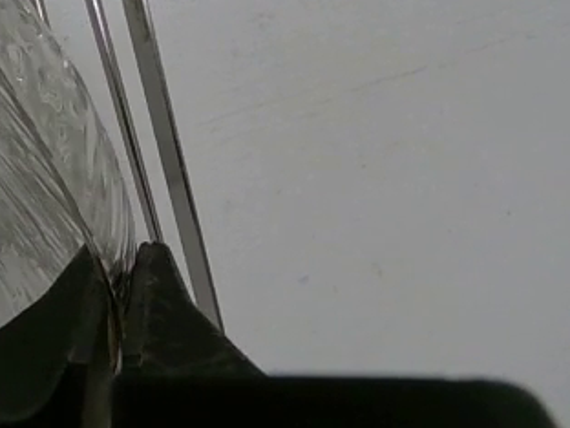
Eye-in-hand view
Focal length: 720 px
1. Which is at less depth: pixel (187, 53) or pixel (547, 163)? Tell me briefly.
Of pixel (187, 53) and pixel (547, 163), the shallower in depth is pixel (187, 53).
2. Depth to pixel (399, 231), please. Tell me briefly.
The distance from the camera to pixel (399, 231) is 34.8 cm.
3. From where the camera stands, is pixel (148, 207) or pixel (94, 181) closer? Tell me briefly.
Of the two, pixel (148, 207) and pixel (94, 181), the one nearest the camera is pixel (94, 181).
4. Estimate the true distance between pixel (187, 53) and pixel (547, 163). Tell me briefly.
The Euclidean distance from pixel (187, 53) to pixel (547, 163) measures 20.3 cm.
5. Depth to pixel (360, 311), please. Tell me briefly.
The z-distance from the camera to pixel (360, 311) is 35.3 cm.
6. What's the depth to pixel (453, 260)? Tell me briefly.
Relative to the camera, pixel (453, 260) sits at a depth of 37.2 cm.
7. What's the distance between pixel (94, 181) and pixel (360, 311)? Tell me briefly.
Measured point to point, pixel (94, 181) and pixel (360, 311) are 23.4 cm apart.
